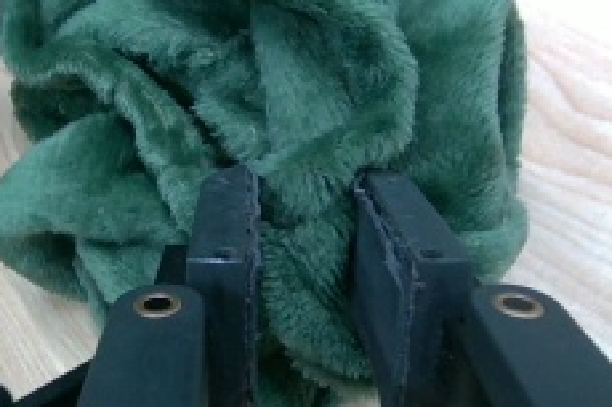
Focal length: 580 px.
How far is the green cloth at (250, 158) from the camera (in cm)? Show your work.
Actual span ≈ 10.6 cm
Endpoints: (22, 158), (517, 158)
Span in pixels = 517 − 22 = 495 px
Depth = focal length × actual span ÷ span in pixels = 580 × 10.6 ÷ 495 = 12.4 cm
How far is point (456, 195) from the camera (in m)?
0.097
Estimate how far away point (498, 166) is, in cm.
10.9
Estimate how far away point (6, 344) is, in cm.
16.2
